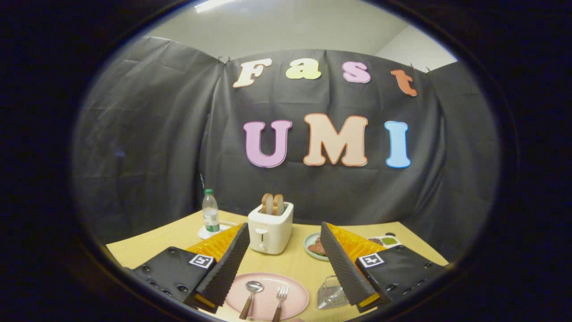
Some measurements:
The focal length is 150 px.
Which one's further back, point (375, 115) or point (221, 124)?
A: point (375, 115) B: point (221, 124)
B
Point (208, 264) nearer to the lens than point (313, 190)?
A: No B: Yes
B
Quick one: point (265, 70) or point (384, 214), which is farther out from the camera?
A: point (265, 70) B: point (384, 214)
A
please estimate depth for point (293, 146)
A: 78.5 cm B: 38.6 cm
A
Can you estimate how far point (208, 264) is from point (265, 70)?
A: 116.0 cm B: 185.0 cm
A
